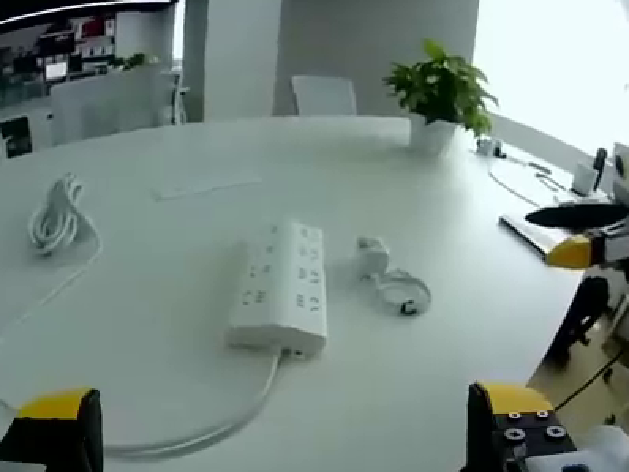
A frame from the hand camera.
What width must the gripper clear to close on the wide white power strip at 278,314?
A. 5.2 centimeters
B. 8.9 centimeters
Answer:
B. 8.9 centimeters
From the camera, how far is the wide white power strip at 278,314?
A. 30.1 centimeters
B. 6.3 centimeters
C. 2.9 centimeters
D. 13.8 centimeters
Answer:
A. 30.1 centimeters
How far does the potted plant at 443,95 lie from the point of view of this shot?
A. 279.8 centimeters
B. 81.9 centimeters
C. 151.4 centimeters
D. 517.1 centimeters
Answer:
B. 81.9 centimeters
